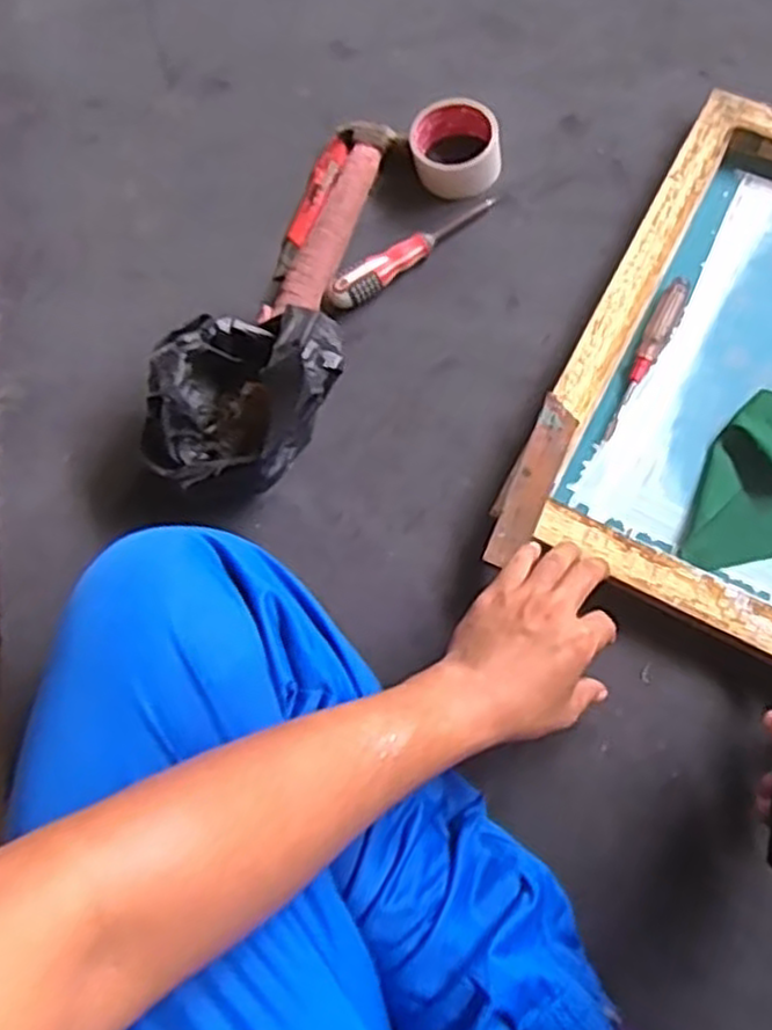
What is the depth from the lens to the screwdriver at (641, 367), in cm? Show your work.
Edge pixels: (683, 278), (601, 443)
Real size across the line of sight ~ 16.3 cm
Apparent size = sqrt((683 - 601)**2 + (443 - 278)**2) = 184 px
Focal length ~ 840 px
Depth = focal length * real size / apparent size = 840 * 16.3 / 184 = 74.4 cm
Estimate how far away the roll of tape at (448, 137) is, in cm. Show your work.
Edge pixels: (454, 98), (454, 202)
Real size across the line of sight ~ 10.3 cm
Apparent size = 202 - 98 = 104 px
Depth = focal length * real size / apparent size = 840 * 10.3 / 104 = 83.2 cm
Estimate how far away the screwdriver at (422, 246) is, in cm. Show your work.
Edge pixels: (327, 306), (495, 197)
Real size across the line of sight ~ 19.0 cm
Apparent size = sqrt((495 - 327)**2 + (306 - 197)**2) = 200 px
Depth = focal length * real size / apparent size = 840 * 19.0 / 200 = 79.8 cm
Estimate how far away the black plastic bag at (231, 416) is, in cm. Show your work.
Edge pixels: (148, 366), (344, 366)
Real size across the line of sight ~ 16.5 cm
Apparent size = 344 - 148 = 196 px
Depth = focal length * real size / apparent size = 840 * 16.5 / 196 = 70.7 cm
